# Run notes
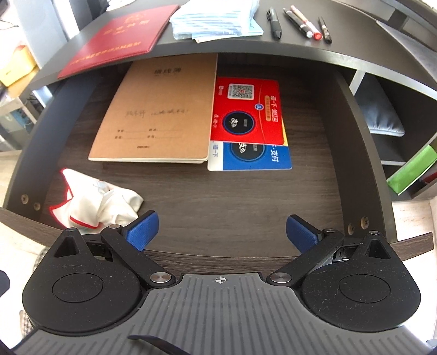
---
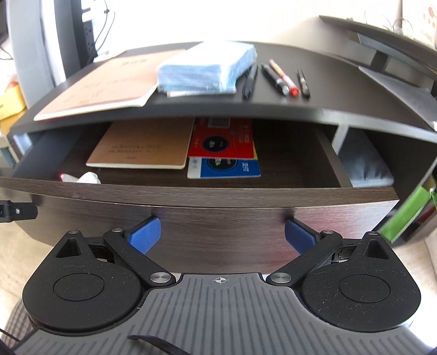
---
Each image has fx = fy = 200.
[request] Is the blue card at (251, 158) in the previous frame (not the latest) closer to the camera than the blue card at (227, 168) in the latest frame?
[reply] Yes.
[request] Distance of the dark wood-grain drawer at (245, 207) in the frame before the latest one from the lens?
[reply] 10.2 inches.
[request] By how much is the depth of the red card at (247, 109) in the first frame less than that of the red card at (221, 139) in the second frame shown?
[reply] 2.3 inches.
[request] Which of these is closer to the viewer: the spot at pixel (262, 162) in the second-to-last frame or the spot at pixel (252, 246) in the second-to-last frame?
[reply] The spot at pixel (252, 246) in the second-to-last frame.
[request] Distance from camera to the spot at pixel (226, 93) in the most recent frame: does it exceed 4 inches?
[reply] Yes.
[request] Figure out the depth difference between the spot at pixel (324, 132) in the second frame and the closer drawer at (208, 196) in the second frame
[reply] 6.3 inches.
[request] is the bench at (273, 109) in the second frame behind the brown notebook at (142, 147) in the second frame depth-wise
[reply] No.
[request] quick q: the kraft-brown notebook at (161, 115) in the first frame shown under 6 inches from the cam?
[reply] No.
